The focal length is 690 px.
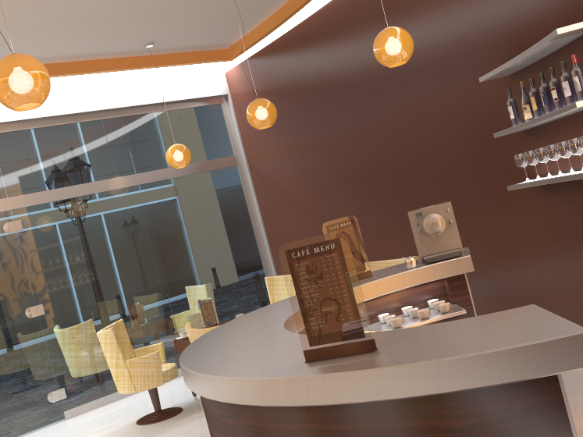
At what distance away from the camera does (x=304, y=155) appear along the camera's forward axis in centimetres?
869

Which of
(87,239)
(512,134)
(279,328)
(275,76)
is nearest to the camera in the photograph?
(279,328)

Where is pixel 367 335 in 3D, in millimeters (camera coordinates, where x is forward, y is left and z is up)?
(2302, -252, -386)

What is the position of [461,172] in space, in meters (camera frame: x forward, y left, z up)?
(6.49, -1.57, 0.43)

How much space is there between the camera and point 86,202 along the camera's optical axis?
27.3ft

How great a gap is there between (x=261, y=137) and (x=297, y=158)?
79 cm

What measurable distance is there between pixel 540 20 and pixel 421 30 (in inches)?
68.4

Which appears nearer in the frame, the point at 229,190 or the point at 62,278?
the point at 62,278

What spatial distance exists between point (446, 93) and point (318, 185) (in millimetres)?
2542

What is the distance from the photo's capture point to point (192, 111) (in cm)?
941

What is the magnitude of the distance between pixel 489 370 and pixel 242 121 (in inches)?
314

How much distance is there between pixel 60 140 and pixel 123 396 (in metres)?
3.19

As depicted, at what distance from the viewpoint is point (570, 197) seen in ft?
16.8

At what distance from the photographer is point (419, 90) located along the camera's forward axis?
677 cm

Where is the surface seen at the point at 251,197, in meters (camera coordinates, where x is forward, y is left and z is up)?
(9.75, 0.56, 0.30)

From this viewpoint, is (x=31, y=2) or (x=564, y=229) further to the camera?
(x=31, y=2)

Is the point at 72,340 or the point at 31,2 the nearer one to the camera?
the point at 31,2

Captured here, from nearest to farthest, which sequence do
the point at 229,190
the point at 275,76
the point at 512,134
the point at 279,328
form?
the point at 279,328 < the point at 512,134 < the point at 275,76 < the point at 229,190

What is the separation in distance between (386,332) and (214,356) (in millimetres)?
820

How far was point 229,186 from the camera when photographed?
9569 millimetres

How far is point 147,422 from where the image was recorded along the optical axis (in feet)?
22.0

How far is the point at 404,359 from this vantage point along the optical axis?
2.08 meters

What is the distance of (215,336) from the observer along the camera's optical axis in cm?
355
